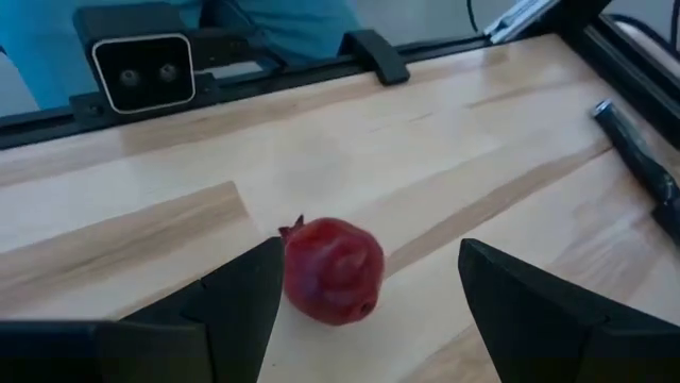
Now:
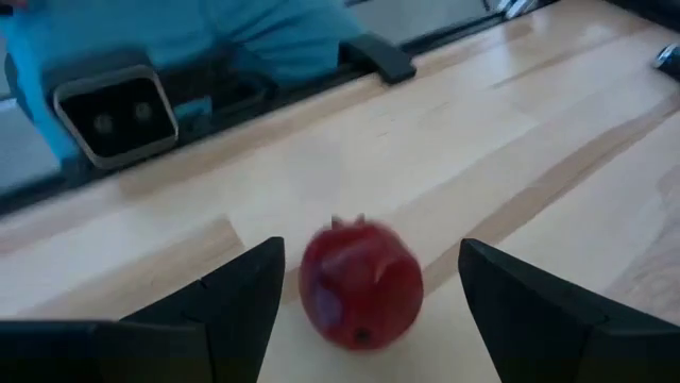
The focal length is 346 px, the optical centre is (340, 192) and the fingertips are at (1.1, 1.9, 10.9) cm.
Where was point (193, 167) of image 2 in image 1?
[203, 130]
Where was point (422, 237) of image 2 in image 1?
[389, 230]
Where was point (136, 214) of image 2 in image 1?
[146, 164]
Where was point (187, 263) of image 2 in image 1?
[194, 218]
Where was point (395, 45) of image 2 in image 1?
[393, 47]
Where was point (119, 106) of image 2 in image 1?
[148, 65]
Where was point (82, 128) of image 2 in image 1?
[108, 78]
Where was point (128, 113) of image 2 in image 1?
[154, 71]
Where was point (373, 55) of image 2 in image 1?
[374, 54]
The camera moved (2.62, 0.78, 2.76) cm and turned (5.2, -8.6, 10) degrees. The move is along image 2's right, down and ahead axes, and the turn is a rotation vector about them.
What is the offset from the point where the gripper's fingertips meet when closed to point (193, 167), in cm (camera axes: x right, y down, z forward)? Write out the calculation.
Same point in image 1: (203, 130)
Lens distortion: small
Corrected for the turn = (203, 130) rotated by (-5.2, 8.6, -10) degrees = (255, 183)
Disparity in x = 255 - 193 = 62 px
Pixels from centre = 255 - 340 = -85 px
Depth = (focal length · move right - pixels from centre · move ahead) / disparity = (346 · 2.62 - (-85) · 2.76) / 62 = (906.52 - (-234.6)) / 62 = 1141.12 / 62 = 18.4 cm
Right of the camera = (x - centre x) · depth / focal length = (193 - 340) · 18.4 / 346 = -7.8 cm
Down from the camera = (y - centre y) · depth / focal length = (167 - 192) · 18.4 / 346 = -1.3 cm
From the fingertips = (right, down, depth) - fingertips = (-7.8, -1.3, 18.4) - (1.1, 1.9, 10.9) = (-8.9, -3.2, 7.5) cm
If I closed now, would that point be between the fingertips? no
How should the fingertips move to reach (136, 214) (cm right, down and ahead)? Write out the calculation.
Same point in image 1: (146, 164)
Lens distortion: small
Corrected for the turn = (146, 164) rotated by (-5.2, 8.6, -10) degrees = (210, 224)
Disparity in x = 210 - 136 = 74 px
Pixels from centre = 210 - 340 = -130 px
Depth = (focal length · move right - pixels from centre · move ahead) / disparity = (346 · 2.62 - (-130) · 2.76) / 74 = (906.52 - (-358.8)) / 74 = 1265.32 / 74 = 17.1 cm
Right of the camera = (x - centre x) · depth / focal length = (136 - 340) · 17.1 / 346 = -10.1 cm
Down from the camera = (y - centre y) · depth / focal length = (214 - 192) · 17.1 / 346 = 1.1 cm
From the fingertips = (right, down, depth) - fingertips = (-10.1, 1.1, 17.1) - (1.1, 1.9, 10.9) = (-11.2, -0.8, 6.2) cm
If I closed now, would that point be between the fingertips? no
